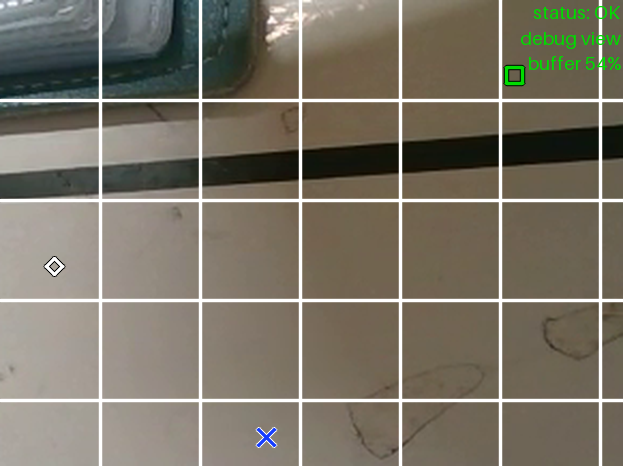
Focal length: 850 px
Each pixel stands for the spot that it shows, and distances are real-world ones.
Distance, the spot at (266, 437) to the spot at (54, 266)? roughly 0.036 m
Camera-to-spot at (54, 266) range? roughly 0.109 m
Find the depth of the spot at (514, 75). roughly 0.106 m
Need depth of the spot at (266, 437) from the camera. roughly 0.099 m
